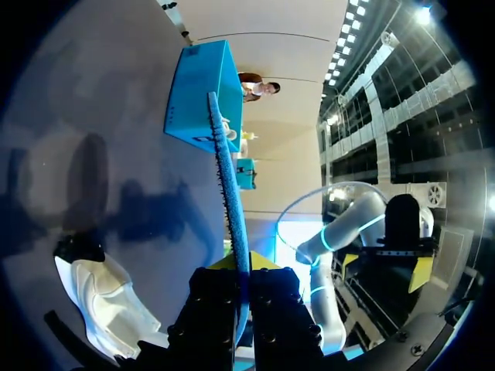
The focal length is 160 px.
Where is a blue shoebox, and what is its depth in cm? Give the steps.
Location: (246, 173)
Edge pixels: (245, 158), (245, 188)
Apparent span = 188 - 158 = 30 px
Actual span: about 32.9 cm
Distance = focal length * actual span / apparent span = 160 * 32.9 / 30 = 175.5 cm
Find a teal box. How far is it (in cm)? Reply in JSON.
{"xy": [206, 69], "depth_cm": 33.1}
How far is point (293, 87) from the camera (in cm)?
203.2
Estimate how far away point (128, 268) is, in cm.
23.5
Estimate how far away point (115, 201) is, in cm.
22.1
